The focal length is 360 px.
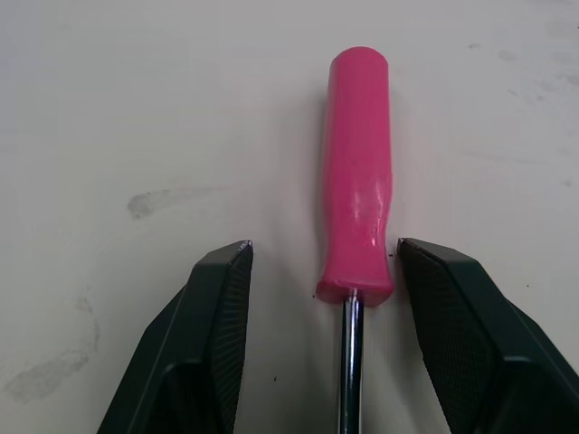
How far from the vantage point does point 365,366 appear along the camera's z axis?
3.56 inches

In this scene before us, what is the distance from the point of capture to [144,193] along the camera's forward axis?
11.6cm

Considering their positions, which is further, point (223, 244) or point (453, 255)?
point (223, 244)

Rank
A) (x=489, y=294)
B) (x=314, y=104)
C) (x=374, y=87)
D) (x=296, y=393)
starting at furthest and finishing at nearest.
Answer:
1. (x=314, y=104)
2. (x=374, y=87)
3. (x=296, y=393)
4. (x=489, y=294)

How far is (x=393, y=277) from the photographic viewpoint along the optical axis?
4.08 inches

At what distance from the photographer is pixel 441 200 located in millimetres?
111

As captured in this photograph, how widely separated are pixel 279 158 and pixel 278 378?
69mm

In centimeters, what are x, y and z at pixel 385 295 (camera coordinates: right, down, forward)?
(2.4, 2.0, 8.9)

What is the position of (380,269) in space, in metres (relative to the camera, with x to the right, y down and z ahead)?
(0.022, 0.013, 0.087)

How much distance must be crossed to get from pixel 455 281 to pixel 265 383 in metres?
0.052

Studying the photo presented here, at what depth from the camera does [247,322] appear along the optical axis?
97 millimetres

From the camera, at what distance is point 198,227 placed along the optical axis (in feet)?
0.359

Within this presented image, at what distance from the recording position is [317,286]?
0.092 meters

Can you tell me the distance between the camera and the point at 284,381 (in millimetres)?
90

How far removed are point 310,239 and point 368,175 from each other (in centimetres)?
2.5

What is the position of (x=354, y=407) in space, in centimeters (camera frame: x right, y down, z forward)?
(1.4, 4.2, 7.8)

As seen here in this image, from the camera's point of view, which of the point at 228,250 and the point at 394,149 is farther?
the point at 394,149

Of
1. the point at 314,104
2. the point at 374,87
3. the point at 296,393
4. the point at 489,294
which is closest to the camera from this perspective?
the point at 489,294

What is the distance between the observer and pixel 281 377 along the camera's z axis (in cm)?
9.0

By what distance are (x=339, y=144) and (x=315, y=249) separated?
0.032 meters

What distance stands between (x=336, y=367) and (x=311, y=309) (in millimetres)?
16

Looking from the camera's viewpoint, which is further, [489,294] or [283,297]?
[283,297]

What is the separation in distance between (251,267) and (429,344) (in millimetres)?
51
